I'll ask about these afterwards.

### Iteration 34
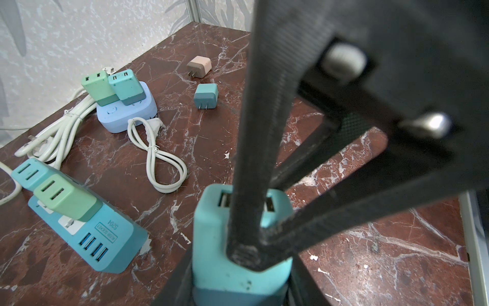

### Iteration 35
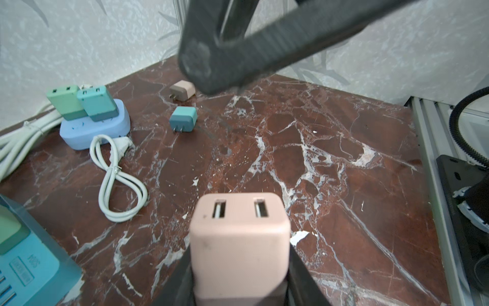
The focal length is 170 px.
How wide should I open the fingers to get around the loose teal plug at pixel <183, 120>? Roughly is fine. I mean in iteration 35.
5 cm.

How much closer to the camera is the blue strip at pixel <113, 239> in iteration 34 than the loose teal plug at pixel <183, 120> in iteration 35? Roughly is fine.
13 cm.

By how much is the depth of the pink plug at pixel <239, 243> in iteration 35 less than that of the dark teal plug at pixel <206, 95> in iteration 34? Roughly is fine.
27 cm.

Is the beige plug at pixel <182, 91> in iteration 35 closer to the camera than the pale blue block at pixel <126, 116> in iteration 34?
No.

